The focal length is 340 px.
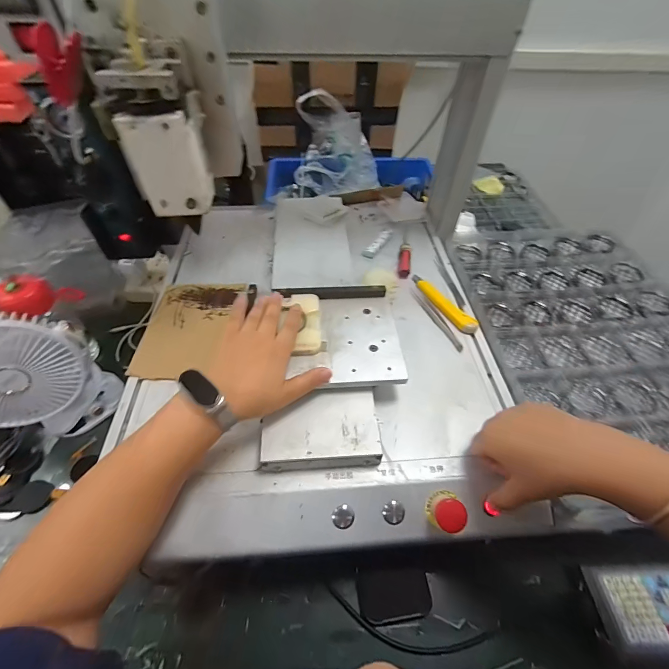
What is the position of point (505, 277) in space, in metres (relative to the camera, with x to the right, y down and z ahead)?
(0.277, -0.093, 0.560)

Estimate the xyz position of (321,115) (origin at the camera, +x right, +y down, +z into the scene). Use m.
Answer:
(-0.033, -0.551, 0.866)

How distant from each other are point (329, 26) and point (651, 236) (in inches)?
56.03

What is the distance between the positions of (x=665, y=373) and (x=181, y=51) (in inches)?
25.12

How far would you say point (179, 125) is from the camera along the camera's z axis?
0.306 m

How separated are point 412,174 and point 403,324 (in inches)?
25.92

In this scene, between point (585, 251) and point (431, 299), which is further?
point (585, 251)

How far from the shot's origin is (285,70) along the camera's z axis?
2.643ft

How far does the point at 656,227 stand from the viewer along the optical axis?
123.1 centimetres

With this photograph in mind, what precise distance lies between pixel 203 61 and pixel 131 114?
106 mm

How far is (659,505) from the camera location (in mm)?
234

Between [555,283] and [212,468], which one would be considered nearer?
[212,468]

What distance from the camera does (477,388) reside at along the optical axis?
0.410m

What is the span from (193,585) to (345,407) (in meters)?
0.267

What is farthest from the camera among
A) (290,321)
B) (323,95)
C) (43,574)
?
(323,95)

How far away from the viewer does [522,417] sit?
12.14 inches

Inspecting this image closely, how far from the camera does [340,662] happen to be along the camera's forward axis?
1.245ft

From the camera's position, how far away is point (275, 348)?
359mm

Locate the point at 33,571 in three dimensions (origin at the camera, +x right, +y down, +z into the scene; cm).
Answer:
(-21.2, 16.7, 24.3)

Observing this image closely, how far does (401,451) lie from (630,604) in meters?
0.306

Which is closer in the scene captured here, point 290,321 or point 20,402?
point 290,321

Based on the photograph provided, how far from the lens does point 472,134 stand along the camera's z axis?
486 mm

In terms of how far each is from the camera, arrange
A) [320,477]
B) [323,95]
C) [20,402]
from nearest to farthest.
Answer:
[320,477], [20,402], [323,95]
